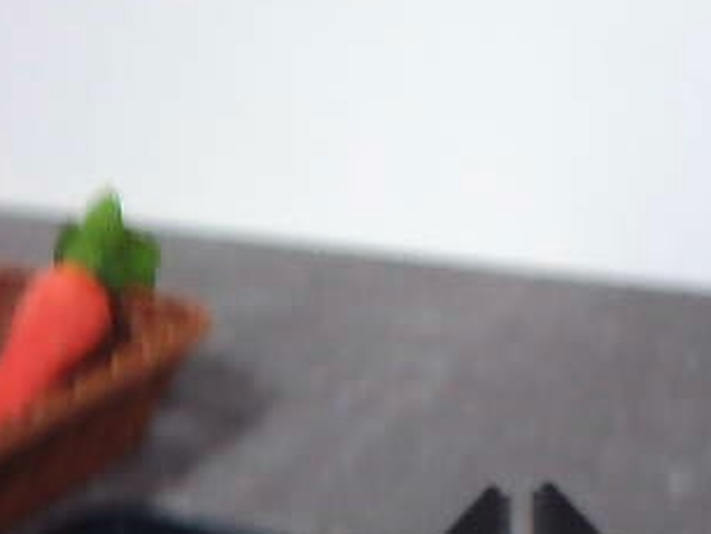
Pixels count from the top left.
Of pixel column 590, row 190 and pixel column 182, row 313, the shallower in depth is pixel column 182, row 313.
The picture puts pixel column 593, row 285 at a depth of 29.4 in.
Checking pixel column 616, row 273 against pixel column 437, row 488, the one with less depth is pixel column 437, row 488.
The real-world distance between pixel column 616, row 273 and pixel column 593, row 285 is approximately 0.9 in.
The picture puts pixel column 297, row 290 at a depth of 29.7 in.
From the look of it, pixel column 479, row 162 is 30.4 in from the camera.
